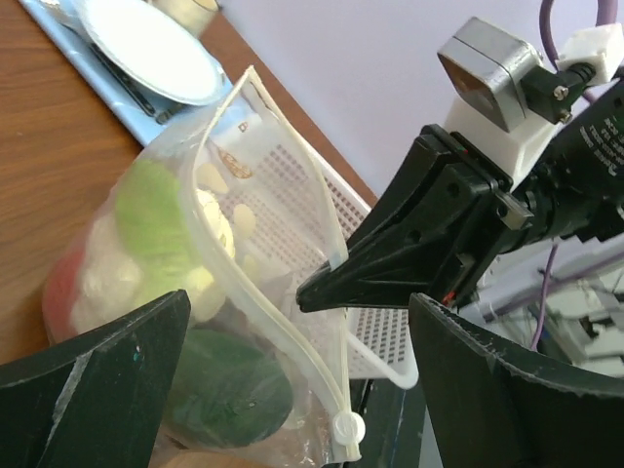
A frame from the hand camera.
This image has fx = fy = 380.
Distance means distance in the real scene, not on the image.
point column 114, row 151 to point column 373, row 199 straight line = 24.0 inches.
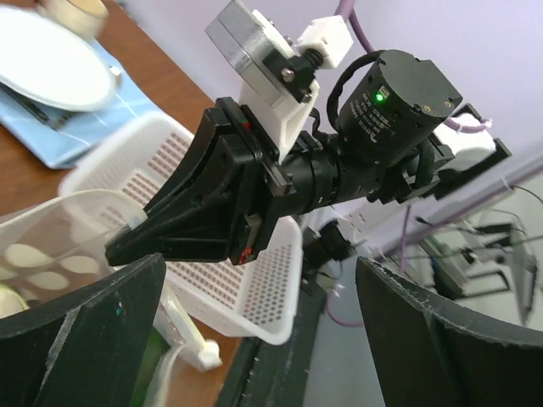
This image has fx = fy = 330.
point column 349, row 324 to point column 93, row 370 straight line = 29.2 inches.
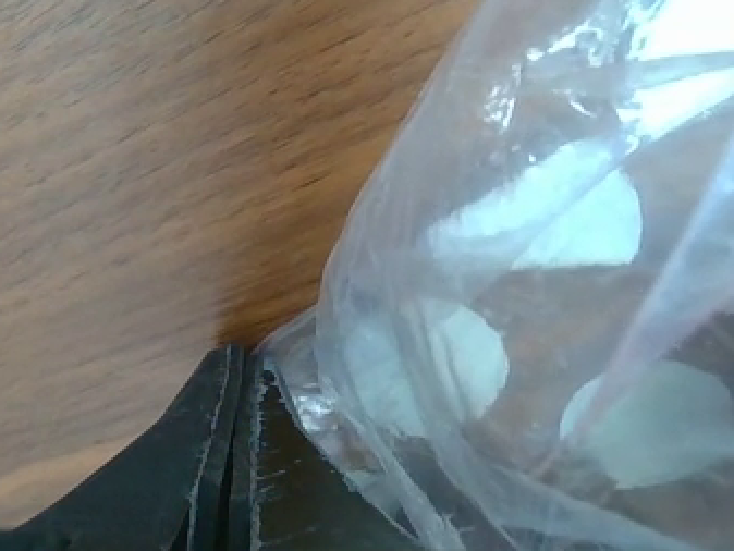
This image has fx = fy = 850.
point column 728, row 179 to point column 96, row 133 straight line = 3.9 inches.
